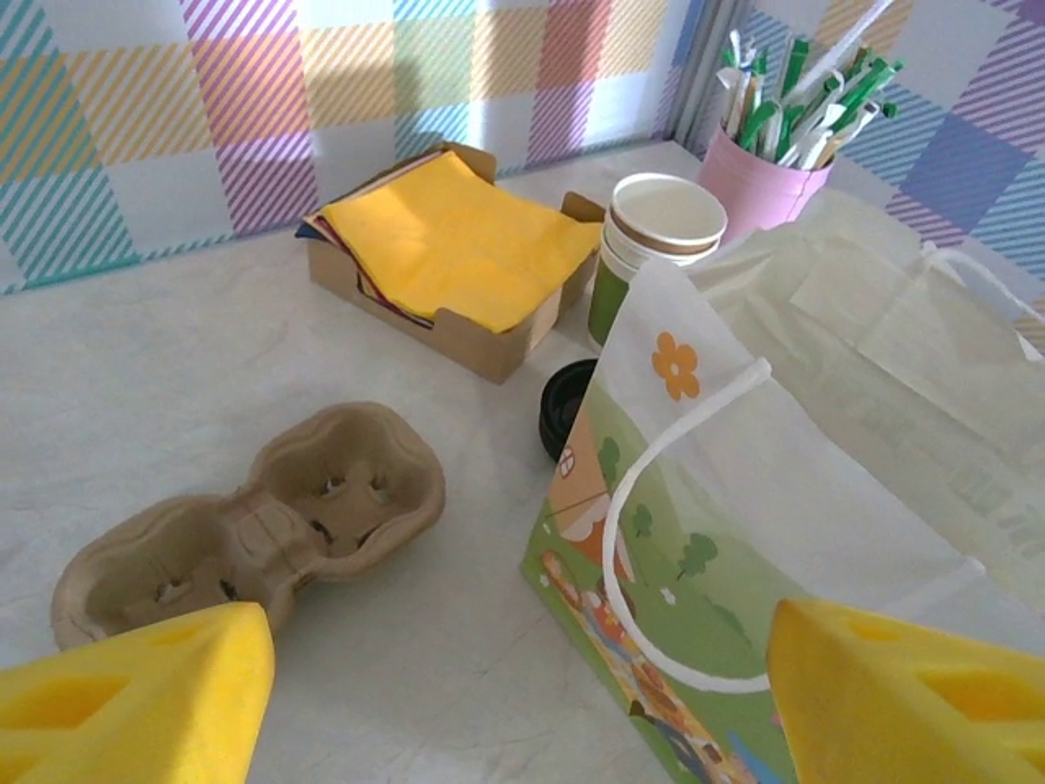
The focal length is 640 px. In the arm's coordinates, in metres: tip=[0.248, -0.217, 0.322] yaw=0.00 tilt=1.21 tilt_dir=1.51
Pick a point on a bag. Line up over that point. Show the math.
Bag: pixel (702, 505)
Spot straight below the gripper: below the image
Error right in the image ≈ 0.085 m
Error up in the image ≈ 0.094 m
Image right, in the arm's axes = (cos(yaw), sin(yaw)) = (cos(0.00), sin(0.00)) = (1.000, 0.000)
Image up, in the arm's axes = (-sin(yaw), cos(yaw)) = (0.000, 1.000)
Move = error right · image right + error up · image up = 0.085 · (1.000, 0.000) + 0.094 · (0.000, 1.000) = (0.085, 0.094) m
Goal = tip + move = (0.248, -0.217) + (0.085, 0.094) = (0.333, -0.123) m
Distance to move = √(0.085² + 0.094²) = 0.127 m
Already lined up (within 0.02 m)? 0.127 ≥ 0.02, so no
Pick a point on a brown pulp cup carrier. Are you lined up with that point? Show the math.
Brown pulp cup carrier: pixel (346, 485)
Spot straight below the gripper: below the image
Error right in the image ≈ -0.071 m
Error up in the image ≈ 0.213 m
Image right, in the arm's axes = (cos(yaw), sin(yaw)) = (cos(0.00), sin(0.00)) = (1.000, 0.000)
Image up, in the arm's axes = (-sin(yaw), cos(yaw)) = (0.000, 1.000)
Move = error right · image right + error up · image up = -0.071 · (1.000, 0.000) + 0.213 · (0.000, 1.000) = (-0.071, 0.213) m
Goal = tip + move = (0.248, -0.217) + (-0.071, 0.213) = (0.177, -0.004) m
Distance to move = √((-0.071)² + 0.213²) = 0.225 m
Lined up (within 0.02 m)? 0.225 ≥ 0.02, so no
